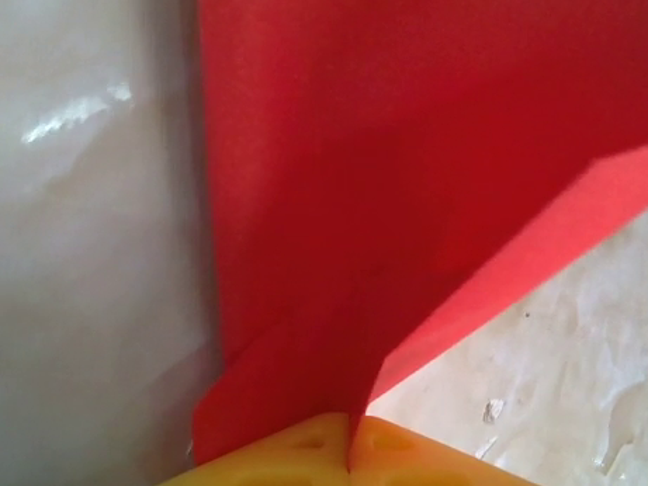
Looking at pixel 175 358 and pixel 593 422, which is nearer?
pixel 175 358

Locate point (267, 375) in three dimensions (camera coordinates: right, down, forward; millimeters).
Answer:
(-9, 20, 86)

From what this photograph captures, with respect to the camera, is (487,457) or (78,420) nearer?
(78,420)

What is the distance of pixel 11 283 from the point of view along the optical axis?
6.5 centimetres

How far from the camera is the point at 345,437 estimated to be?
0.081m

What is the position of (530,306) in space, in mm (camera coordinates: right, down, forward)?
(56, 17, 149)

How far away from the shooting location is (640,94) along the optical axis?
0.073m

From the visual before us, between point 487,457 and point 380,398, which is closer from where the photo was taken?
point 380,398

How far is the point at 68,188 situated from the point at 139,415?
0.032 m

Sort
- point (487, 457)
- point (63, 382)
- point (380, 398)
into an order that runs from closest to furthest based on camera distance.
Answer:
point (63, 382)
point (380, 398)
point (487, 457)

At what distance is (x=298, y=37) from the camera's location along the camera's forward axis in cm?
7.8

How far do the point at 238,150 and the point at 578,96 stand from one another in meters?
0.048

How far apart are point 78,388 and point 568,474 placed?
16.1cm

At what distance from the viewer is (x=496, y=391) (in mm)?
140

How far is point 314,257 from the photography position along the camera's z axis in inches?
3.44

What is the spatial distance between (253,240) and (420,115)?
0.031 m

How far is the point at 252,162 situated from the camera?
0.265 ft

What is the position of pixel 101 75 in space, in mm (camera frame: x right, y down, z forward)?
(-28, -21, 70)

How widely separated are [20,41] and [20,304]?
1.19 inches

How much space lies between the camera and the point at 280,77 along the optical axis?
79 mm

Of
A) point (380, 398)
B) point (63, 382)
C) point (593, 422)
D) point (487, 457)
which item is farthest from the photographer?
point (593, 422)

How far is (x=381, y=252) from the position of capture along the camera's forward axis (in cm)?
8.9
